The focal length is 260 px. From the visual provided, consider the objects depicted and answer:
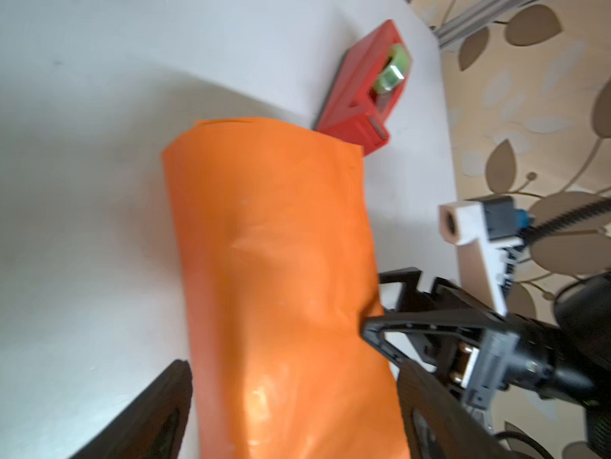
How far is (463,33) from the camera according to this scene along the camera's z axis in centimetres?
62.2

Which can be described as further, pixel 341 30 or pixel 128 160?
pixel 341 30

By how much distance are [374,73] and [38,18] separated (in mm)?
267

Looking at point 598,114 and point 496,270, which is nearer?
point 496,270

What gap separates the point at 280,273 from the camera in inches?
5.70

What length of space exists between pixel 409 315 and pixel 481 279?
0.07 meters

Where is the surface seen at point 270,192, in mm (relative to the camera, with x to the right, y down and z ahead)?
(-20, -19, 143)

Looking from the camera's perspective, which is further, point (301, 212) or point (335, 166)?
point (335, 166)

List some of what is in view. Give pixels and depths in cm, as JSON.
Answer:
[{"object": "paper", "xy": [279, 258], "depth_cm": 14.5}]

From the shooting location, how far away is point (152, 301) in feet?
0.55

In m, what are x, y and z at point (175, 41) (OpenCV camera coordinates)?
(-0.101, -0.135, 0.192)

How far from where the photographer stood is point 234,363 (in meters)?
0.13

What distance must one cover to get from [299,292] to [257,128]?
0.09 metres

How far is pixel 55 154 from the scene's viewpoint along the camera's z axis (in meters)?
0.14

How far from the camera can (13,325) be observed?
0.406 feet

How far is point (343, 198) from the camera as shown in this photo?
18.2 centimetres

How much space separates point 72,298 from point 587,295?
14.36 inches

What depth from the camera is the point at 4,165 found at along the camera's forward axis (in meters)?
0.13
